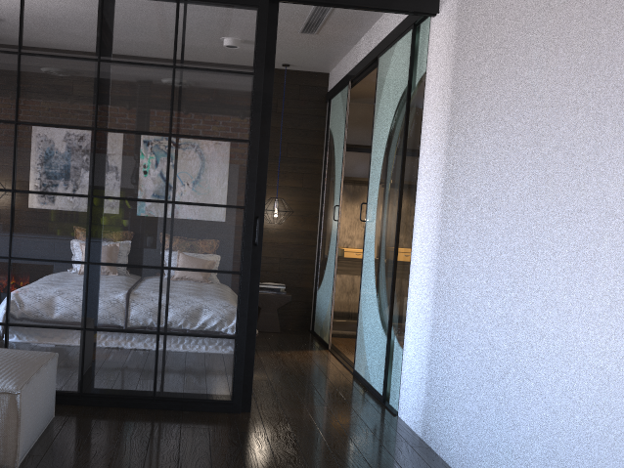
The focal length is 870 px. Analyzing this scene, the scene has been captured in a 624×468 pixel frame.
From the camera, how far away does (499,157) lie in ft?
12.6

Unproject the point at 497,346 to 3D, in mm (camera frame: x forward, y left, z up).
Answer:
(3673, -782, -476)

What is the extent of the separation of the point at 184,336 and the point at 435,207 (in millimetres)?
1589

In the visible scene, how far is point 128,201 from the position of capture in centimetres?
487

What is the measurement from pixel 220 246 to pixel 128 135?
0.81 m

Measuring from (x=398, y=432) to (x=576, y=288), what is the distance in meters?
2.08

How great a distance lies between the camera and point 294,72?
921 centimetres

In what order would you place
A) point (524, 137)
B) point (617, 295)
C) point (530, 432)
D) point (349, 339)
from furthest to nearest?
point (349, 339) → point (524, 137) → point (530, 432) → point (617, 295)

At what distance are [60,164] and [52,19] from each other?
0.79 m

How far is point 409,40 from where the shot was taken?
5679mm

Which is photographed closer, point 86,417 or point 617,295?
point 617,295

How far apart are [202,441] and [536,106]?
2.24 m

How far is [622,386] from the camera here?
8.55 feet

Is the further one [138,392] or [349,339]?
[349,339]

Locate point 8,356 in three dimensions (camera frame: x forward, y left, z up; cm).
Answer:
(408, 146, -59)

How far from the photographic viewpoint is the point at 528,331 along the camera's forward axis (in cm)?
335

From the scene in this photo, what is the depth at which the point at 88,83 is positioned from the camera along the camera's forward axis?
483 cm

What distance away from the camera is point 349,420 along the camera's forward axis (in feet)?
16.4

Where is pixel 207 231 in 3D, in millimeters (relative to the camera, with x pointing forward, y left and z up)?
(4925, 593, 16)

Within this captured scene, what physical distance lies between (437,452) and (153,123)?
2365 millimetres

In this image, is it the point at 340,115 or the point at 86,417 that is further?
the point at 340,115

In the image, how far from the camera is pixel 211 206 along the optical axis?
4.93 m

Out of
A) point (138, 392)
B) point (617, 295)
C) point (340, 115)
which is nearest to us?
point (617, 295)
